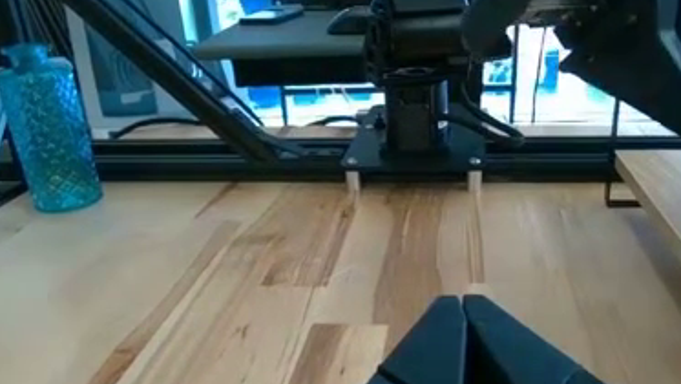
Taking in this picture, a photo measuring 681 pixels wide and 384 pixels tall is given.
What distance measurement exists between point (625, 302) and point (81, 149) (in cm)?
44.8

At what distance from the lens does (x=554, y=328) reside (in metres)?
0.315

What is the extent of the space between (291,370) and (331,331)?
0.036m

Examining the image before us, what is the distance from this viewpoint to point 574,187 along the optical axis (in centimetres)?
49.6

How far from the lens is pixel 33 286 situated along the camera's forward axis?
0.413m

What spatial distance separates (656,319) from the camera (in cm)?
31.3

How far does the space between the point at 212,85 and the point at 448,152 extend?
0.234 meters

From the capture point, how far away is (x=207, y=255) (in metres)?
0.435

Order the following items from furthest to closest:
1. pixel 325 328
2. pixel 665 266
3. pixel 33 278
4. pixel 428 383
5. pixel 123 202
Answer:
1. pixel 123 202
2. pixel 33 278
3. pixel 665 266
4. pixel 325 328
5. pixel 428 383

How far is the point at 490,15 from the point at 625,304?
19.8cm

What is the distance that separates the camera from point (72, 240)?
476 mm

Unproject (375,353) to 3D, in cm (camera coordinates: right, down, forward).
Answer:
(1.9, 8.6, 31.1)

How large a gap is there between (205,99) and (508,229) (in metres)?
0.298

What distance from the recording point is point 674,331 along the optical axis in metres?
0.301

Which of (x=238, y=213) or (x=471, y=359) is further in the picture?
(x=238, y=213)

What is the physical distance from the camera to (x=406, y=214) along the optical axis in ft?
1.547

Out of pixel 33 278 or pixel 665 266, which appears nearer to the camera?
pixel 665 266

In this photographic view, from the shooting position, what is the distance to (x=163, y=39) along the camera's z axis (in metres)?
0.572

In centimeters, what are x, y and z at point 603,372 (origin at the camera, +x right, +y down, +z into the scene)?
(13.1, 9.0, 27.8)

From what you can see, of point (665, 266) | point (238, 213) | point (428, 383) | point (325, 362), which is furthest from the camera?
point (238, 213)

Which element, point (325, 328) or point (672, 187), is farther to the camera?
point (672, 187)

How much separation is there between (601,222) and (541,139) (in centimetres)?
14.4

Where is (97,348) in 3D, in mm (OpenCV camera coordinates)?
(-133, 87, 339)
